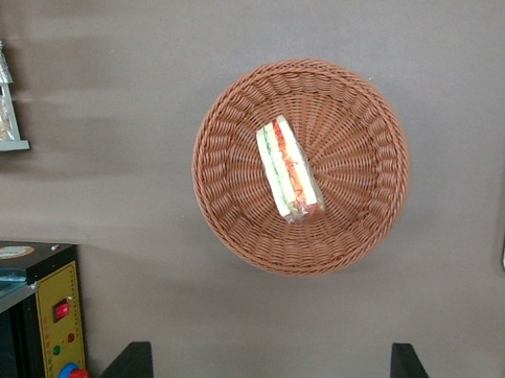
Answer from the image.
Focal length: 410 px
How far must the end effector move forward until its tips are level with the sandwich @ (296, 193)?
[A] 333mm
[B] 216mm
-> A
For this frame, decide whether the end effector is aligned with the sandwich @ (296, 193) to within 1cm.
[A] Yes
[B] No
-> B
